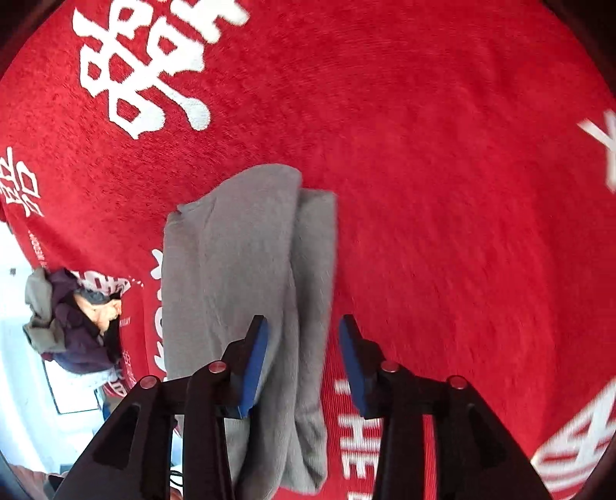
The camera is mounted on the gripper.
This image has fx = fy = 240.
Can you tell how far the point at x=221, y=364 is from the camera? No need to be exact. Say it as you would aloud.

three inches

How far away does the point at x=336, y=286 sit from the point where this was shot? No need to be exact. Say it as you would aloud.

six inches

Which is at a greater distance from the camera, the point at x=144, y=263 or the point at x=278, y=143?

the point at x=144, y=263

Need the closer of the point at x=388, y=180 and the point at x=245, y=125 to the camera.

the point at x=388, y=180

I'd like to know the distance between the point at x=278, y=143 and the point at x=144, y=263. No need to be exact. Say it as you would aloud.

sixteen inches

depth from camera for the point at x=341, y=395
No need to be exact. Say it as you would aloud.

six inches

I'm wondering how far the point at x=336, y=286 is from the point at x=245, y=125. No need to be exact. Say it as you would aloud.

six inches

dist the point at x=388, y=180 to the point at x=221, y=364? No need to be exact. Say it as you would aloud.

six inches

